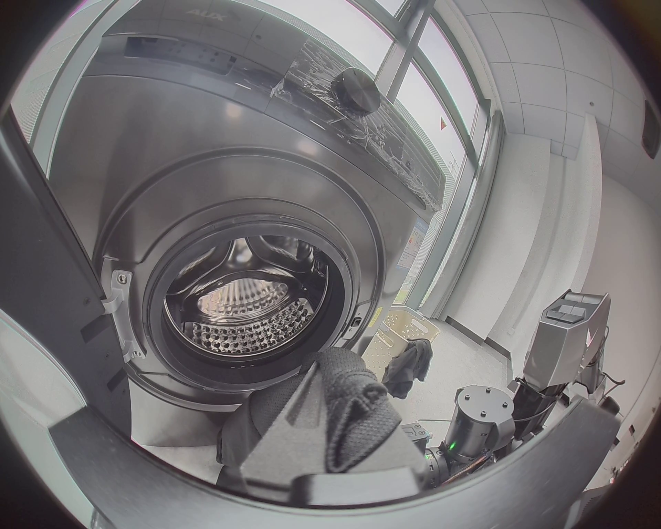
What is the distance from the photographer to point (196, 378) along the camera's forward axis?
0.214m

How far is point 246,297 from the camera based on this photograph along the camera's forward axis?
0.524 meters

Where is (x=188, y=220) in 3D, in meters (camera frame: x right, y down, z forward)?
(-0.137, -0.043, 0.143)

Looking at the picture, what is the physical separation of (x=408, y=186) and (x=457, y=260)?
2.017 meters

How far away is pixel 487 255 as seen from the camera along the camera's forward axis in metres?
1.675

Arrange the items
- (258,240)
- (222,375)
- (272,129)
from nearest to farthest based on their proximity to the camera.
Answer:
(272,129) → (222,375) → (258,240)

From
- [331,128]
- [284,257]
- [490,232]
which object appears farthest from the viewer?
[490,232]

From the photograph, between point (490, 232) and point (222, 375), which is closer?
point (222, 375)

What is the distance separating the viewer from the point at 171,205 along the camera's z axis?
0.128m

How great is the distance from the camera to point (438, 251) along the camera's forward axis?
5.862 ft

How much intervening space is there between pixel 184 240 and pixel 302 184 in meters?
0.138

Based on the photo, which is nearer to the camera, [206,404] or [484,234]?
[206,404]

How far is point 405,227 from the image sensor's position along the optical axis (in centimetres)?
31.2

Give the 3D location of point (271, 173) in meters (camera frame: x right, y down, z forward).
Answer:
(-0.061, -0.094, 0.167)

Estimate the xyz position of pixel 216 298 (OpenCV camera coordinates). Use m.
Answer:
(-0.337, 0.099, 0.471)

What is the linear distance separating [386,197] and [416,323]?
34.73 inches

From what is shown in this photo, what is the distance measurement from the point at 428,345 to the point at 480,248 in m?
1.818

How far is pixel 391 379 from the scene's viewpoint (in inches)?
22.45

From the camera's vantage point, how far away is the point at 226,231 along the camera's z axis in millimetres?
164

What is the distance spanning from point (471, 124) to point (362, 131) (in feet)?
7.992

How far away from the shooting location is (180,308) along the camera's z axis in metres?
0.405

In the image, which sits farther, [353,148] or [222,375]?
[222,375]

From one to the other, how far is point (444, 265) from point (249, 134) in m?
2.158
